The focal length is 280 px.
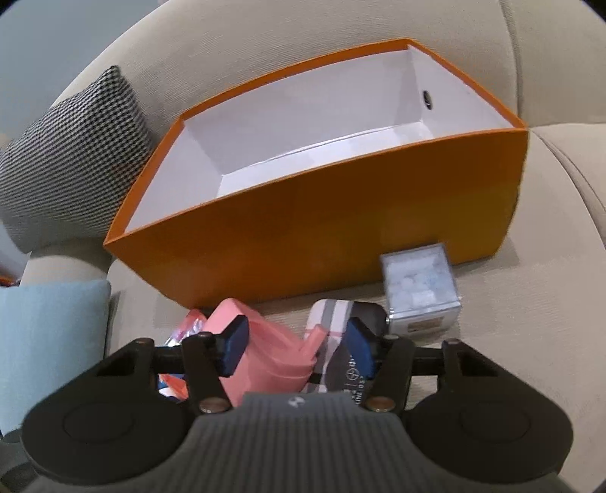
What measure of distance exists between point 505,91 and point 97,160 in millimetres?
525

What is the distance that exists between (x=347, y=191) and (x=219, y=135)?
0.817 ft

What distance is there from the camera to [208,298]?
244 millimetres

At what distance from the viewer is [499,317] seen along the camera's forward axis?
0.560 ft

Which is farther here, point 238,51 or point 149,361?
point 238,51

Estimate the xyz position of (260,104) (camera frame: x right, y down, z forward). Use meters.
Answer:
(-0.045, -0.171, 0.292)

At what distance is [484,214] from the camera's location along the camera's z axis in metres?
0.151

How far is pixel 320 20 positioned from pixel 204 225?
0.266 meters

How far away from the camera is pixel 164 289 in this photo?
0.231m

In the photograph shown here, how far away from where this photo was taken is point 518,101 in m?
0.251

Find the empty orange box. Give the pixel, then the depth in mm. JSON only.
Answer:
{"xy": [322, 243], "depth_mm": 176}

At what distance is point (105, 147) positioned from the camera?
0.856 ft

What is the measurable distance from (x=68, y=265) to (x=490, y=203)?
610 mm

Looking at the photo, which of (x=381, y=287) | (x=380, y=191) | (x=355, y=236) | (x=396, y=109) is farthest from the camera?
(x=396, y=109)

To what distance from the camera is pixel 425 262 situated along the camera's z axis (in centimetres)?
16.8

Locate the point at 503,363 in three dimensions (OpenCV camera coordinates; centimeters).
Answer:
(14.9, 8.0, 15.4)

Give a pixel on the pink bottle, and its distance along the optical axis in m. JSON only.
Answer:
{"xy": [265, 360], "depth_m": 0.156}

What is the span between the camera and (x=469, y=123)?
171 mm

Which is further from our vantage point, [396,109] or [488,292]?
[396,109]
